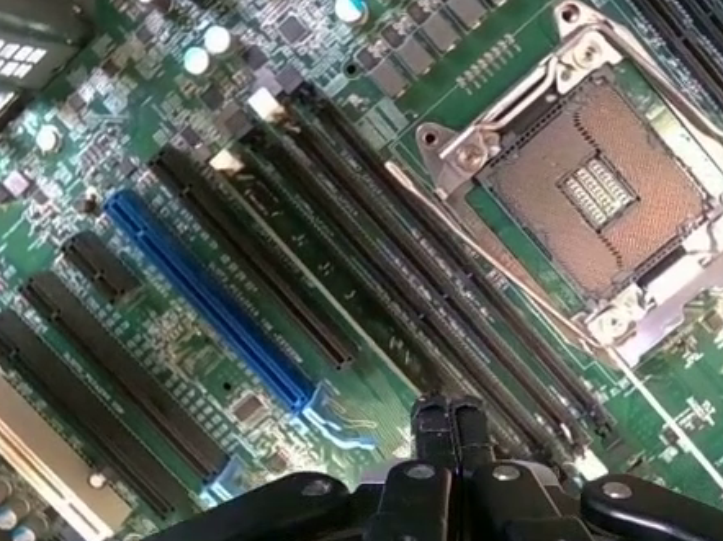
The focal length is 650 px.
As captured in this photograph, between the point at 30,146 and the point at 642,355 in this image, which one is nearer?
the point at 642,355

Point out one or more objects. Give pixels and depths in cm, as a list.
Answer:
- bare processor socket [597,190]: 19.7 cm

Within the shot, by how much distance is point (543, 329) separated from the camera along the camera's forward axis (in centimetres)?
20.7

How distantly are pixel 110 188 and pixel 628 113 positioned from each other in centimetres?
16.8

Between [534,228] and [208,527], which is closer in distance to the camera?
[208,527]

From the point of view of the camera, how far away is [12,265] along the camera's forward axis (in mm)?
224

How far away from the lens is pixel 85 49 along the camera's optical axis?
0.681ft

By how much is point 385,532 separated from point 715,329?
15.8 cm

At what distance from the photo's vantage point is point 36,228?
0.22 meters

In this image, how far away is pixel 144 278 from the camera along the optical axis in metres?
0.22

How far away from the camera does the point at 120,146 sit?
212 millimetres

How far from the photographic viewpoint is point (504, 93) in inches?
7.58

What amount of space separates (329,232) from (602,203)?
87mm

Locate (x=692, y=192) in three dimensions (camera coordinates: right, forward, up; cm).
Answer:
(10.3, 19.2, 2.4)

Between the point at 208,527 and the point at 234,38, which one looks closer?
the point at 208,527

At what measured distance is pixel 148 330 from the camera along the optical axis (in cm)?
22.4

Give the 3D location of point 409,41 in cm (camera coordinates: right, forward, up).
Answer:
(1.4, 18.9, 6.9)

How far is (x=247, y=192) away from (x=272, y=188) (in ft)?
0.06
